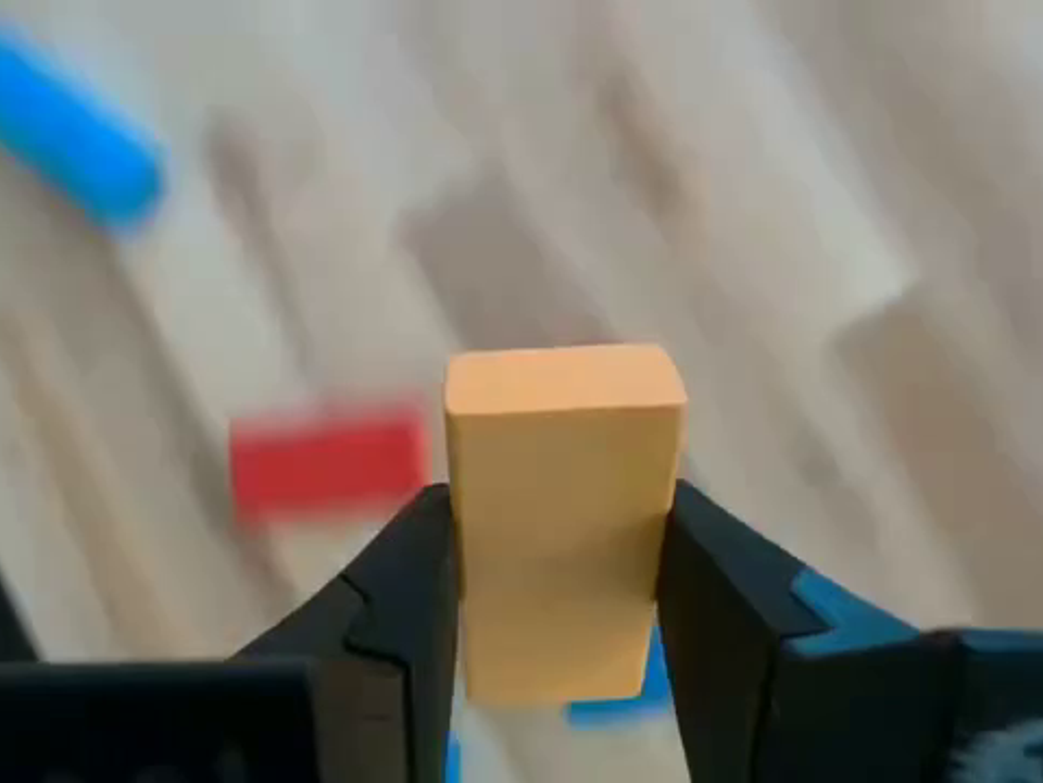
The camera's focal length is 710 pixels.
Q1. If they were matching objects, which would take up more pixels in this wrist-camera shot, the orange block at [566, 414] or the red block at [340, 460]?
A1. the orange block

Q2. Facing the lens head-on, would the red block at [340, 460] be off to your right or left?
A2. right

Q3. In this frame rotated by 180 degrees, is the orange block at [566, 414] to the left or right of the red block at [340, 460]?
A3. left

